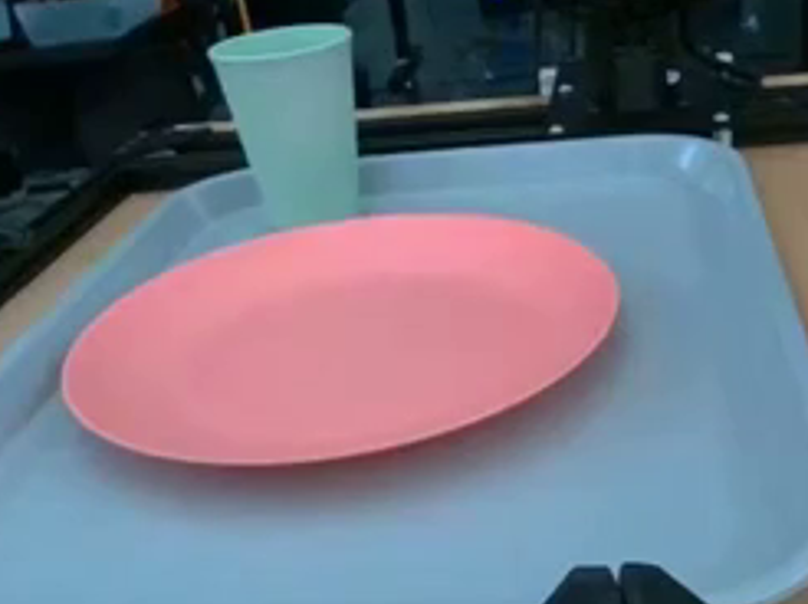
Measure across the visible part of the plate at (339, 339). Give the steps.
Actual size ≈ 24.1 cm
Opposite edges: (62, 387), (619, 294)
Size in pixels = sqrt((619 - 62)^2 + (387 - 294)^2) = 565 px
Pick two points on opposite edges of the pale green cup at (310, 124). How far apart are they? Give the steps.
Actual size ≈ 6.6 cm
Opposite edges: (237, 130), (352, 121)
Size in pixels = sqrt((352 - 237)^2 + (130 - 121)^2) = 115 px
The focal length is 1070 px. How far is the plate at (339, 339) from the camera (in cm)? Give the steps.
Distance = focal length * actual size / size in pixels = 1070 * 24.1 / 565 = 45.6 cm
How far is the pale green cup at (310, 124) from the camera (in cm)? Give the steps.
Distance = focal length * actual size / size in pixels = 1070 * 6.6 / 115 = 61.4 cm
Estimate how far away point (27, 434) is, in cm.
45.5
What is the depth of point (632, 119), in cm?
70.3
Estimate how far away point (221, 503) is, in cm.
39.7
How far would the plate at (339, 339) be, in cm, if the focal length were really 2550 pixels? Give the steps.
Distance = focal length * actual size / size in pixels = 2550 * 24.1 / 565 = 108.8 cm
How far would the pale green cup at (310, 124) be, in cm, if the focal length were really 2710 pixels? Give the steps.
Distance = focal length * actual size / size in pixels = 2710 * 6.6 / 115 = 155.5 cm
